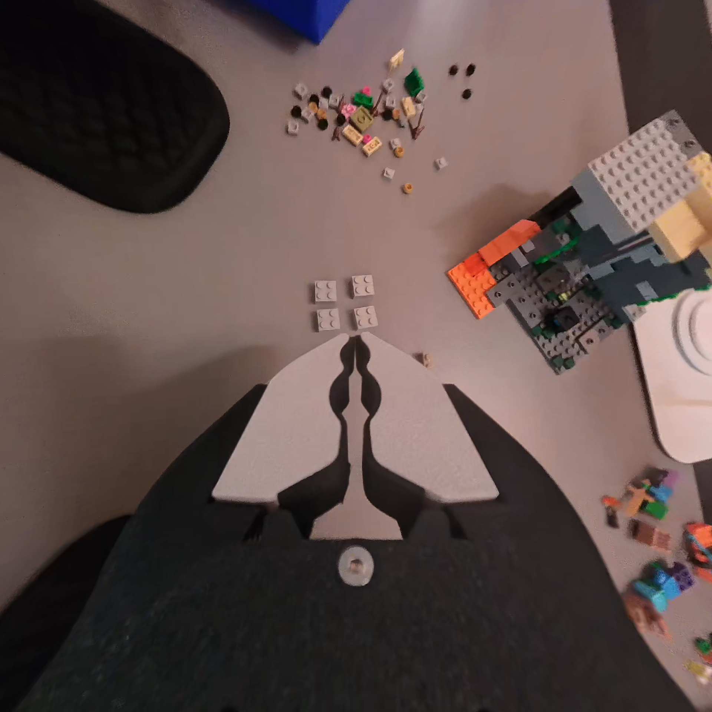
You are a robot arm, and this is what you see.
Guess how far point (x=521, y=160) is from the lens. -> About 0.278 m.
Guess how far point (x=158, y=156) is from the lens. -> About 0.207 m.
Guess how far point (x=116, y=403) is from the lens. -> About 0.203 m.
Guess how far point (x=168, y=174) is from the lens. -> About 0.209 m.
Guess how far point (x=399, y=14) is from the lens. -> About 0.273 m.
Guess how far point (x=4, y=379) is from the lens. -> About 0.194 m.
